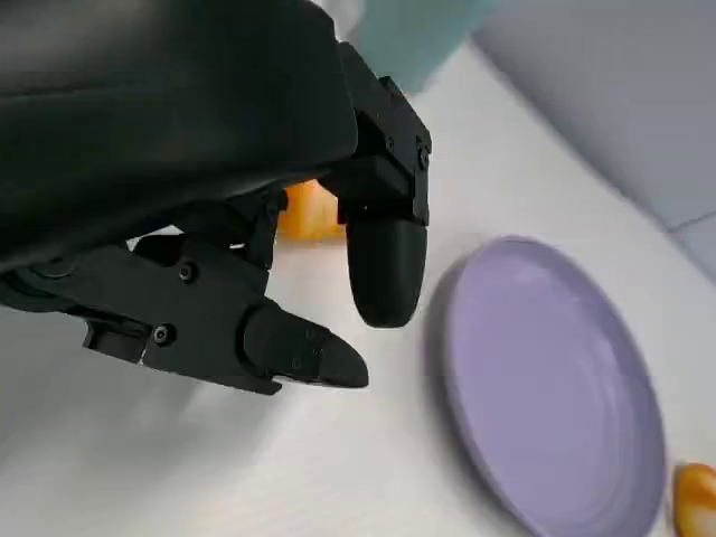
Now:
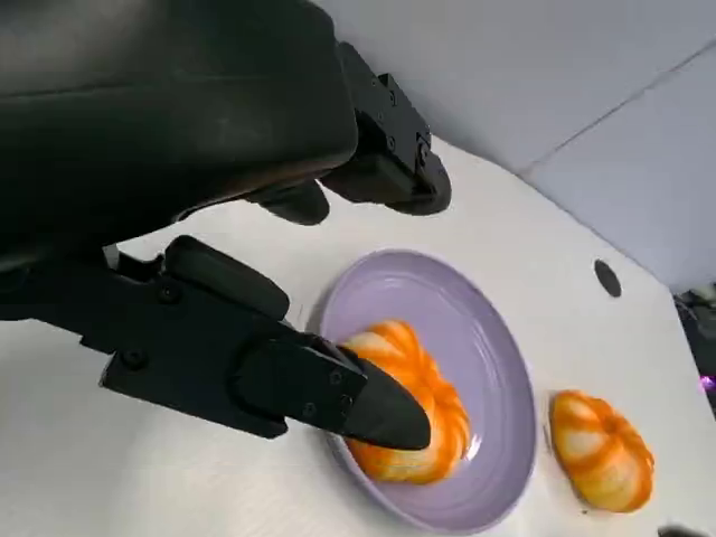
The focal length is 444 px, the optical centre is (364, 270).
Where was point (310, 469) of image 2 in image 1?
[412, 417]
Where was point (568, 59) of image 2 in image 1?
out of view
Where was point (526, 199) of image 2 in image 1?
[675, 256]
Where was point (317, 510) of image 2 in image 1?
[409, 461]
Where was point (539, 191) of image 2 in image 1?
[690, 254]
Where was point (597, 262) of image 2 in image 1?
out of view
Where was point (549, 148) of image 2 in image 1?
out of view
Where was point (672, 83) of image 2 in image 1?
out of view
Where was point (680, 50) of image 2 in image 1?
out of view
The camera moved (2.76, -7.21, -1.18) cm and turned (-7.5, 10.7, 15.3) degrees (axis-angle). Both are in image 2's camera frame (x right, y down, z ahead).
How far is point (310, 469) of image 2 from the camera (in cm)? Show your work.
In image 1: (412, 417)
Lens distortion: small
With the camera's turn undone = (412, 417) rotated by (7.5, -10.7, -15.3) degrees = (358, 348)
Disparity in y = 348 − 469 = -121 px
Pixels from centre = 348 − 270 = 78 px
Depth = (focal length × move down − pixels from centre × move ahead) / disparity = (444 × (-7.21) − 78 × (-1.18)) / (-121) = (-3201.24 − (-92.04)) / (-121) = -3109.2 / (-121) = 25.7 cm
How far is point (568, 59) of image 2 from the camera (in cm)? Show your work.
In image 1: out of view, so can't triangulate
Depth by eye ≈ 42.3 cm
